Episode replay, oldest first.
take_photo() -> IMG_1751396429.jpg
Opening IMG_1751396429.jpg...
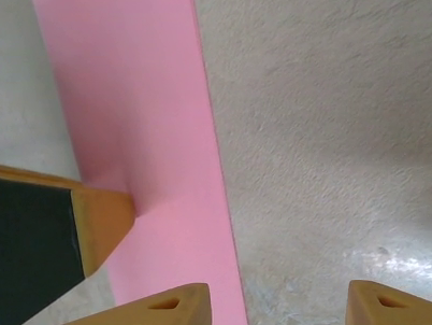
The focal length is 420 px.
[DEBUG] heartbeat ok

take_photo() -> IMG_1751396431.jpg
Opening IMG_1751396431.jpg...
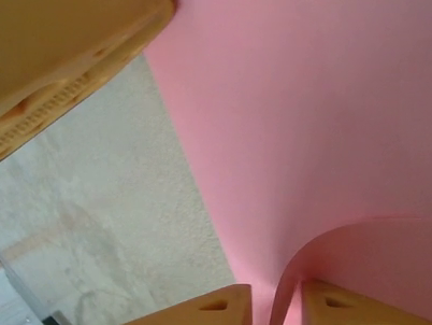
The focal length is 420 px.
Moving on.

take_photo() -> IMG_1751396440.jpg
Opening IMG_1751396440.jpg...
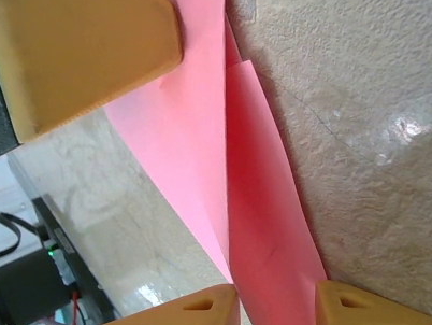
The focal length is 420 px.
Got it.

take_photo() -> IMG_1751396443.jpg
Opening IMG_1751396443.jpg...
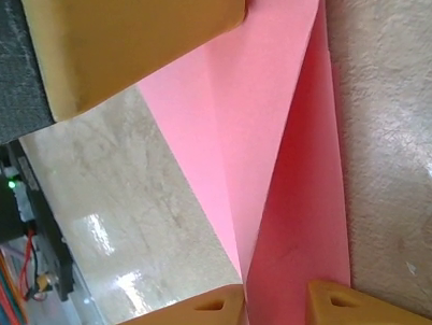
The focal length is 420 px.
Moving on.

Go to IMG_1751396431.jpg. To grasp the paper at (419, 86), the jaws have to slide right.
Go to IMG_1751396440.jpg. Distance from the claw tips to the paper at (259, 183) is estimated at 2.6 cm.
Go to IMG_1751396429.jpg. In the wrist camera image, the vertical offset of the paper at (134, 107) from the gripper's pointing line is 0.6 cm up.
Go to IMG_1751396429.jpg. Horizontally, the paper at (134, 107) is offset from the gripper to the left.
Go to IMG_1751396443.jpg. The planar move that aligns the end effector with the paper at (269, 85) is 0.2 cm to the left and 4.5 cm up.
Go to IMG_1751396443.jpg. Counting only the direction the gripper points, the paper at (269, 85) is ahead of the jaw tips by 1.4 cm.
